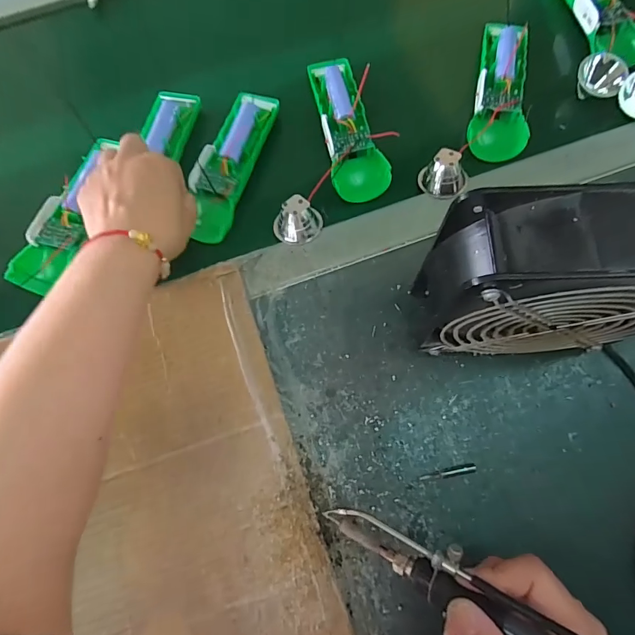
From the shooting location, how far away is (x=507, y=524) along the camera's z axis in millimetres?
292

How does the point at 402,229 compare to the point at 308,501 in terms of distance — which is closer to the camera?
the point at 308,501

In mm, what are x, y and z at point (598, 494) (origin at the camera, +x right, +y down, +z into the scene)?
(199, 126, 290)

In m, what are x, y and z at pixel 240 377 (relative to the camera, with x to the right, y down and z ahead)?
(-0.061, 0.047, 0.322)

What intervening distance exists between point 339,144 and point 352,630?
0.37m

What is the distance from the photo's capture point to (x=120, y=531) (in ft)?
0.95

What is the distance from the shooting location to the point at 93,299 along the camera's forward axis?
22.5cm

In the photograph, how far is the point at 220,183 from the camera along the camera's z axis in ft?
1.19

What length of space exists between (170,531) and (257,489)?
0.07 meters

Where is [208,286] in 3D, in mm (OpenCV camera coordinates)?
(-91, -26, 344)

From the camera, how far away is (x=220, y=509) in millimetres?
293

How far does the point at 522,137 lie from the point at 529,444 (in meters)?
0.25

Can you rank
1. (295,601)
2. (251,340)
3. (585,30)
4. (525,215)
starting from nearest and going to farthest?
(525,215) < (295,601) < (251,340) < (585,30)

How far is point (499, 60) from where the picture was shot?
36.7 centimetres

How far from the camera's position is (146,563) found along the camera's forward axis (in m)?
0.28

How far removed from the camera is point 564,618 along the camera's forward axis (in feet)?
0.69

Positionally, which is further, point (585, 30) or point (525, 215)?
point (585, 30)

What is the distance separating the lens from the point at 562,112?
401mm

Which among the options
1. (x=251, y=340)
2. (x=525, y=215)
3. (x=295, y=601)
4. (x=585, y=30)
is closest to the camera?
(x=525, y=215)

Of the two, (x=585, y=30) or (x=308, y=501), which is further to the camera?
(x=585, y=30)

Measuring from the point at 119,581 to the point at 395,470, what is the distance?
20.5 cm

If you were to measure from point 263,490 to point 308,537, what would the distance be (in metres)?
0.04

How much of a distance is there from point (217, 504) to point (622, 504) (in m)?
0.28
